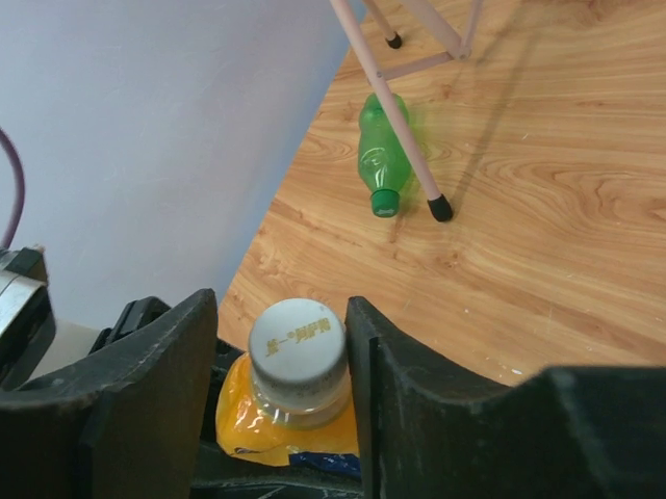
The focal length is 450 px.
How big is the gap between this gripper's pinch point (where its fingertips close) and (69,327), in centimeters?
10.5

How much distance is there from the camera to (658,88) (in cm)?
36.0

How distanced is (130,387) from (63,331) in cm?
13.7

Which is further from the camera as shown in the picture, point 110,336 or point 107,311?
point 107,311

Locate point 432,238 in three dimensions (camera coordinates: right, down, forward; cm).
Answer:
(10.1, -1.1, 47.1)

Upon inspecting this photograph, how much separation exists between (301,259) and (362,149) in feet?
0.62

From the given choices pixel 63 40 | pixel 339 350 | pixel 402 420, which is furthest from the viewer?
pixel 63 40

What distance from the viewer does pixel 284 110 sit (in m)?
0.78

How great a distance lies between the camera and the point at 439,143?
1.700 ft

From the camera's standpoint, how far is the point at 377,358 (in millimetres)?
94

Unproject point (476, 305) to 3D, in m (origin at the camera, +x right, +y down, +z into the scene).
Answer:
(0.125, 0.049, 0.404)

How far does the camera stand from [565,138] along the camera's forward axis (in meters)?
0.40

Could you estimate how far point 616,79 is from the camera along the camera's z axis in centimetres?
38.8

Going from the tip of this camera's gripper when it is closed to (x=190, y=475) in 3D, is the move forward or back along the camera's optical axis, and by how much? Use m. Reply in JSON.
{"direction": "back", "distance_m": 0.035}

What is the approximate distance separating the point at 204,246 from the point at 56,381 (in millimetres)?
710

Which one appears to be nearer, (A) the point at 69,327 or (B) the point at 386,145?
(A) the point at 69,327

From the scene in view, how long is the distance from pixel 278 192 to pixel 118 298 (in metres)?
0.32

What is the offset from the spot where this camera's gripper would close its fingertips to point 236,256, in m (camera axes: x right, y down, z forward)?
(-0.156, -0.005, 0.645)

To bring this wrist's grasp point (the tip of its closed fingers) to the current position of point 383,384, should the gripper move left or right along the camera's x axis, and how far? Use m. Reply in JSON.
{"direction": "right", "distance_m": 0.027}

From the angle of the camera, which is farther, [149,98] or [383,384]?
[149,98]

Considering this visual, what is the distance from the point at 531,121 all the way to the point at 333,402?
1.287 ft

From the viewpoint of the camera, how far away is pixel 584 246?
13.96 inches

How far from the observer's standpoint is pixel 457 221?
0.46 metres

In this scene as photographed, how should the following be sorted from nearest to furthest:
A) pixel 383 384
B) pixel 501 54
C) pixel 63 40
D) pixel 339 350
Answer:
1. pixel 383 384
2. pixel 339 350
3. pixel 501 54
4. pixel 63 40

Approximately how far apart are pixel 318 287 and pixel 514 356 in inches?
10.84

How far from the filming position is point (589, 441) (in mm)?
32

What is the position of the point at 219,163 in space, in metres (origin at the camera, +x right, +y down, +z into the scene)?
(-0.193, -0.145, 0.740)
